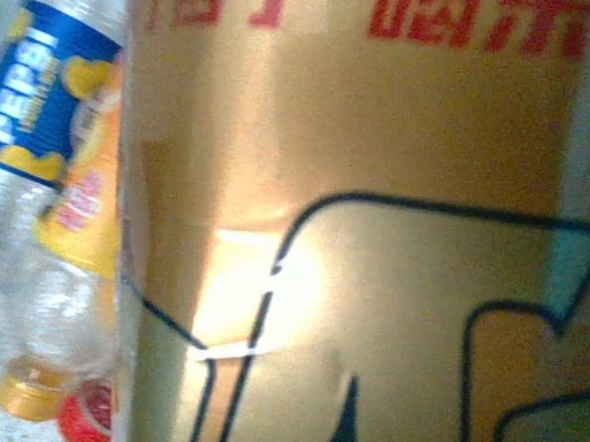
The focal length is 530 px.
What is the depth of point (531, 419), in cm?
5.2
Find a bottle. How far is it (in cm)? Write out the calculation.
Position in the image: (63, 302)
Edge pixels: (49, 418), (94, 121)
Apparent size = √((94 - 49)² + (418 - 121)²) = 300 px
Actual size ≈ 13.6 cm
Depth = focal length × actual size / apparent size = 530 × 13.6 / 300 = 24.0 cm
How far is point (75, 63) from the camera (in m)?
0.241
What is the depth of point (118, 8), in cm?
25.3
